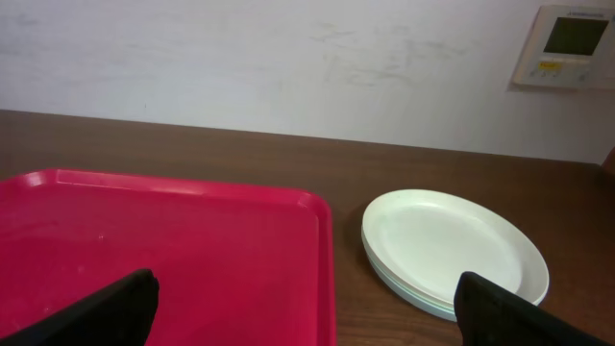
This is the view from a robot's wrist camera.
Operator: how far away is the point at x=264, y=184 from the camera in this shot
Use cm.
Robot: Maybe 45.7 cm.
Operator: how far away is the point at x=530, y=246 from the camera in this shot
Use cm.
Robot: Maybe 32.7 cm.
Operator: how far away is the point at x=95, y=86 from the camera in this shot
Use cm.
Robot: Maybe 59.4 cm.
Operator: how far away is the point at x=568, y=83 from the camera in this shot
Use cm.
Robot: Maybe 53.3 cm.
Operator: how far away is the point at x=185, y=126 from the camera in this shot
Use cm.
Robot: Maybe 61.7 cm.
